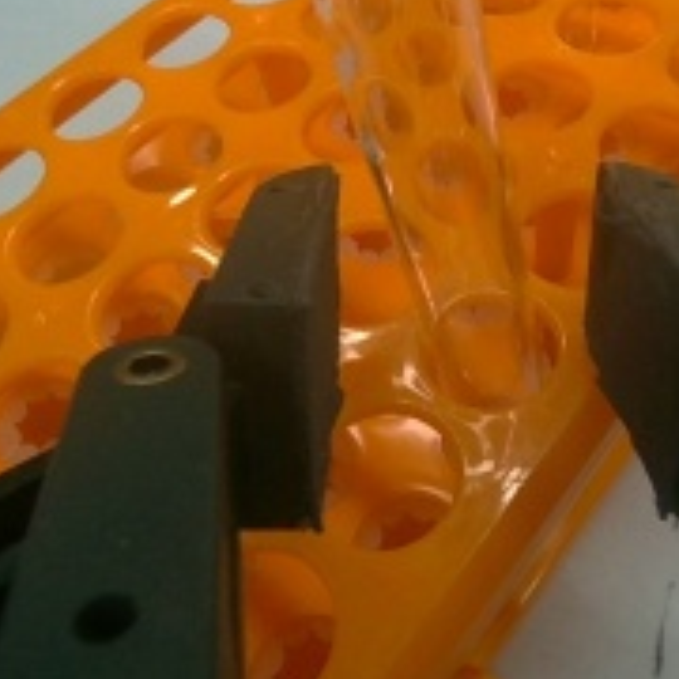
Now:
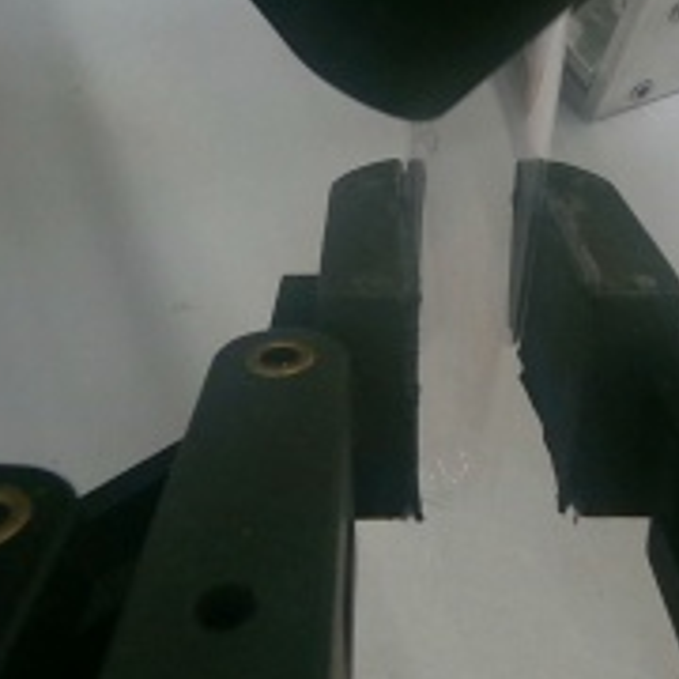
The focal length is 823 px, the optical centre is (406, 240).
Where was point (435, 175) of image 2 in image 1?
moved
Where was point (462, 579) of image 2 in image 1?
out of view
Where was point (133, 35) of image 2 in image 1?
out of view
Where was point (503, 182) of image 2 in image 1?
moved
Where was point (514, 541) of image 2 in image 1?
[15, 51]
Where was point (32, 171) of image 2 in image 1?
out of view
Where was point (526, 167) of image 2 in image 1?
moved
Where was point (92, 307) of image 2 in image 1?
out of view
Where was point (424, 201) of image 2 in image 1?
moved
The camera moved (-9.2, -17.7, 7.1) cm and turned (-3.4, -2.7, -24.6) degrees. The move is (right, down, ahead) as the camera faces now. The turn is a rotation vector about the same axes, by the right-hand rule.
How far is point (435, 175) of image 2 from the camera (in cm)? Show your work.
Match in image 1: it moved, so can't triangulate
Depth by eye ≈ 8.2 cm
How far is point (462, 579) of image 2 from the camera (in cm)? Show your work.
Match in image 1: out of view, so can't triangulate
Depth by eye ≈ 16.9 cm
